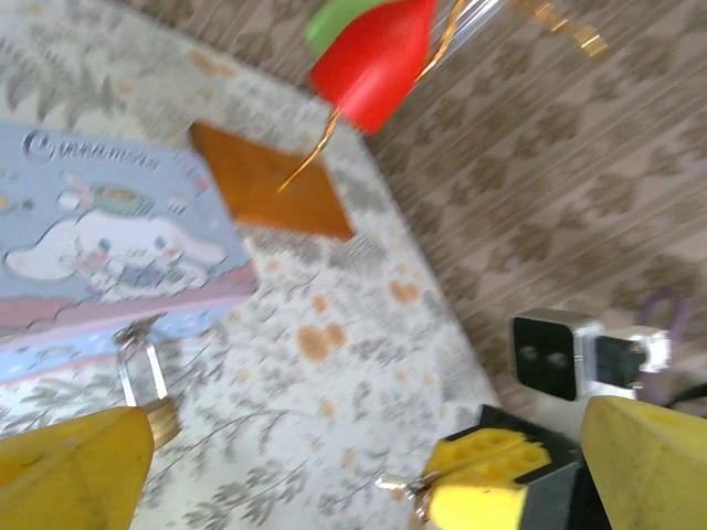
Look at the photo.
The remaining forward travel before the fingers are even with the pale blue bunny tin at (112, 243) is 15.9 centimeters.
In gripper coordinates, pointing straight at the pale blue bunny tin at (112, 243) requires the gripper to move down.
